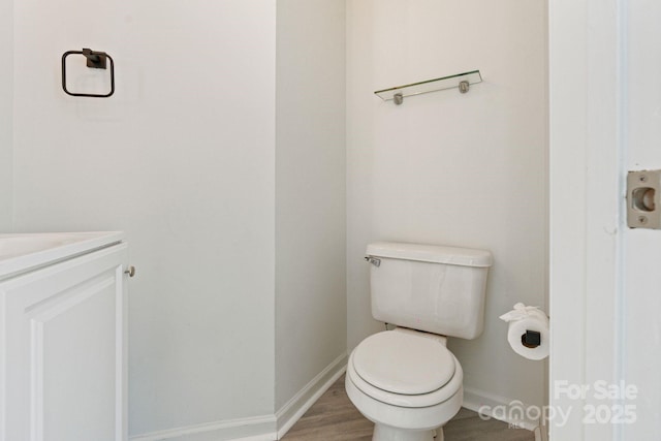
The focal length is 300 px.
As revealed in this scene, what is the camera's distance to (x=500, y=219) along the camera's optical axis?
137 centimetres

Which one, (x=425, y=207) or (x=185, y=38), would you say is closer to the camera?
(x=185, y=38)

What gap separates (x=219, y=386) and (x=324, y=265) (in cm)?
72

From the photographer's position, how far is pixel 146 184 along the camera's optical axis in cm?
113

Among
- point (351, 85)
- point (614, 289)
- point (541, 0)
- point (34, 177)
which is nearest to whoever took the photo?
point (614, 289)

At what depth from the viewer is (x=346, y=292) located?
1.80 m

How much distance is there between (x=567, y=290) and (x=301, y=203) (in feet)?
3.75

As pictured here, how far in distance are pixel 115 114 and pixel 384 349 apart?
134cm

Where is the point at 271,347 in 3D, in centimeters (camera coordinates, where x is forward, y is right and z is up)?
(125, -25, -54)

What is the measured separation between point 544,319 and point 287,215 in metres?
0.98

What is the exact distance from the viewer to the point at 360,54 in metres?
1.72

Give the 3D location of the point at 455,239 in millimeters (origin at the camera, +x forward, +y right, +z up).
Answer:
(1464, 621, -92)

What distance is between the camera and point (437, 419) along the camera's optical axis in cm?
90

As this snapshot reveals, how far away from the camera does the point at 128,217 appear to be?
1118 millimetres

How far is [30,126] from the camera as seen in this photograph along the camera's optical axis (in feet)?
3.41

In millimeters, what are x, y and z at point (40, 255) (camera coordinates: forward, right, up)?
(527, -516, -63)

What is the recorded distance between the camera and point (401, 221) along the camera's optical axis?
5.30 feet

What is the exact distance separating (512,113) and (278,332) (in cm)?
142

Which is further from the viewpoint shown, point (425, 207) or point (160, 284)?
point (425, 207)

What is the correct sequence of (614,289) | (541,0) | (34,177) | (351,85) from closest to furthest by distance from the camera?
(614,289) < (34,177) < (541,0) < (351,85)

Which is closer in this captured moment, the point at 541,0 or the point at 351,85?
the point at 541,0

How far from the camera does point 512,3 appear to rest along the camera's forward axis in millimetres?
1312

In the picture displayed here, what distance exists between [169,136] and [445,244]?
1.32 metres
